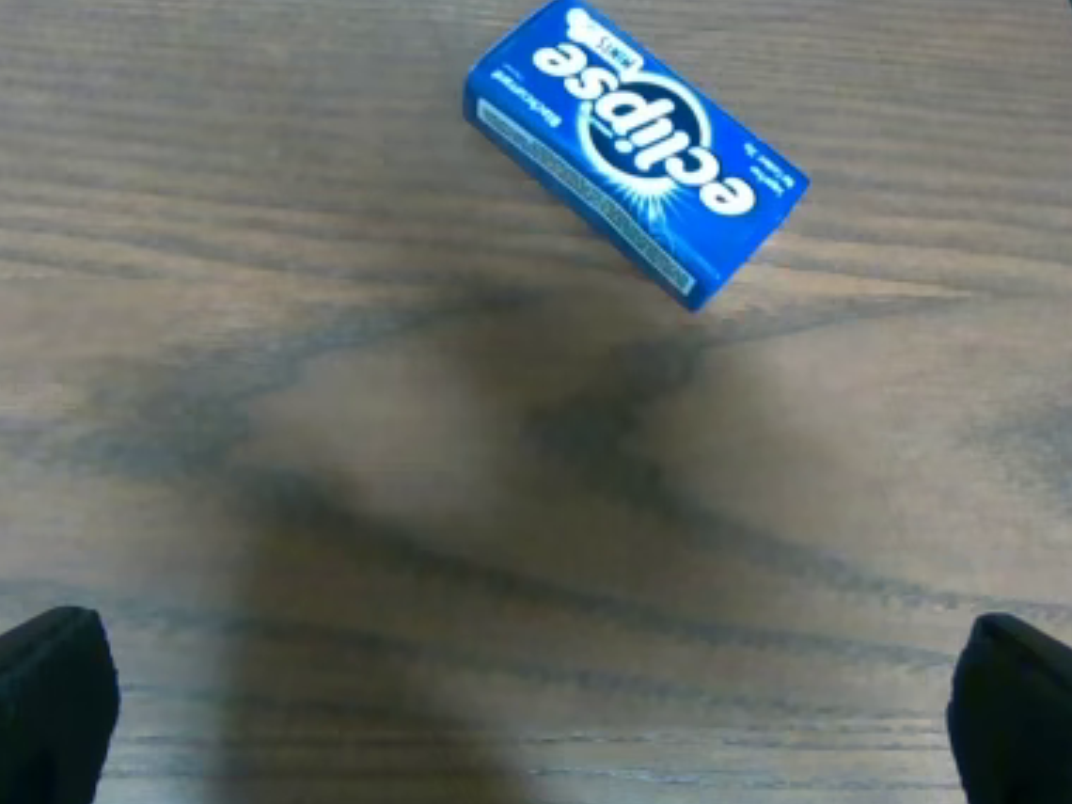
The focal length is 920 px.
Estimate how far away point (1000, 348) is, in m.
0.222
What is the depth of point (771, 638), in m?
0.194
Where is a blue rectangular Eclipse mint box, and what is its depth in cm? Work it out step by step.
Position in the image: (616, 134)
Opposite edges: (506, 38), (754, 248)
Apparent size = sqrt((754 - 506)**2 + (248 - 38)**2) = 325 px
Actual size ~ 7.6 cm
Distance from the camera = focal length * actual size / apparent size = 920 * 7.6 / 325 = 21.5 cm
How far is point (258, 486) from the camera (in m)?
0.198
